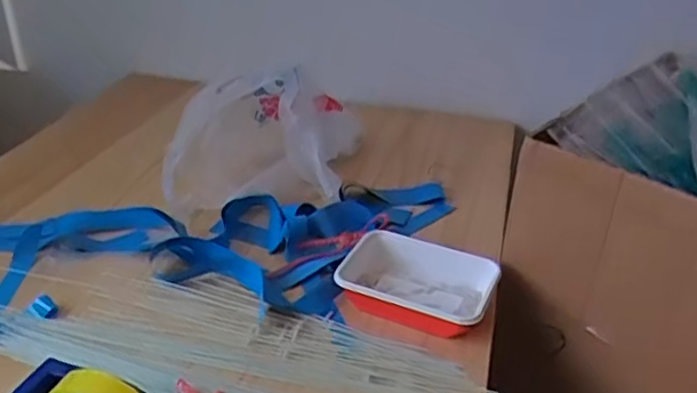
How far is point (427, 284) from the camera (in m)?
0.712
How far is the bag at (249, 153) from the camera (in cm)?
94.0
